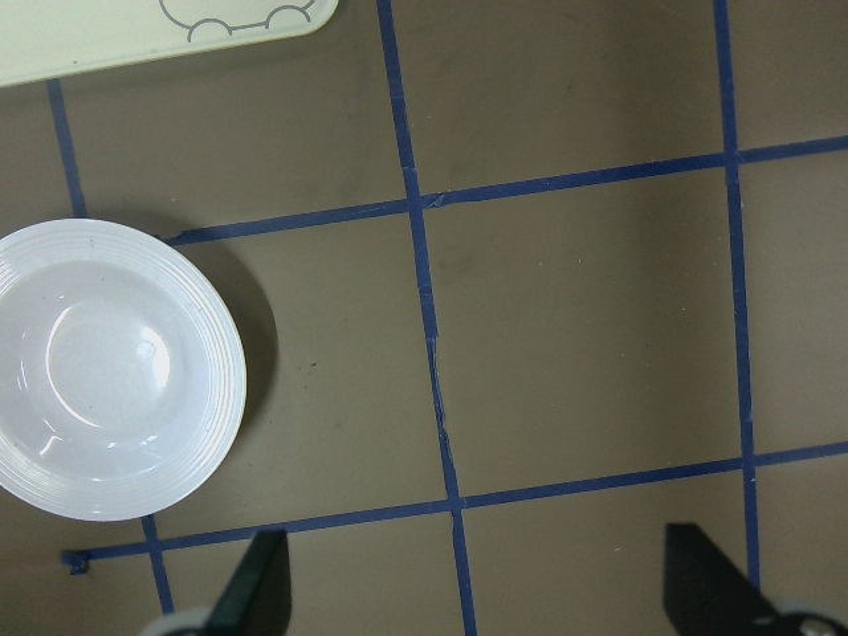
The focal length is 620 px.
Prompt: gripper pushed 13 cm where it points... still short of the plate at 122,361? (yes/no)
Response: Yes.

Prompt: Should the hand be moved left or right to match up with the plate at 122,361? Use a full sentence.
Response: In the photo, the plate at 122,361 is found to the left of the gripper.

